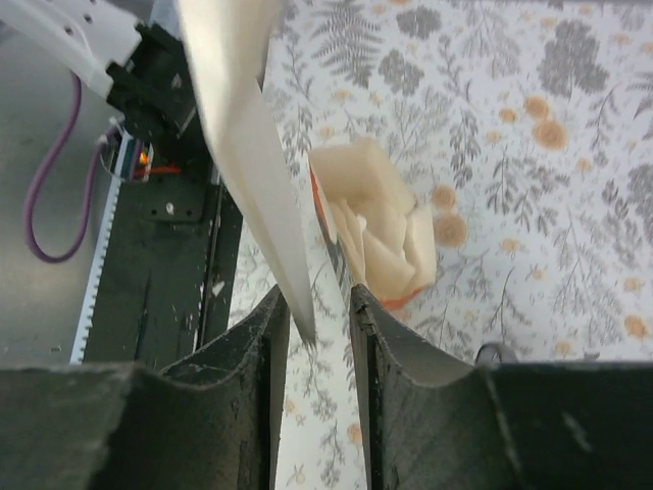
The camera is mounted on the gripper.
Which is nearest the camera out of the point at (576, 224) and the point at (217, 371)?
the point at (217, 371)

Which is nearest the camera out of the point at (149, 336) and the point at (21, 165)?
the point at (149, 336)

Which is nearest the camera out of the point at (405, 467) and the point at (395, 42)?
the point at (405, 467)

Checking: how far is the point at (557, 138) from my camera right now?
19 inches

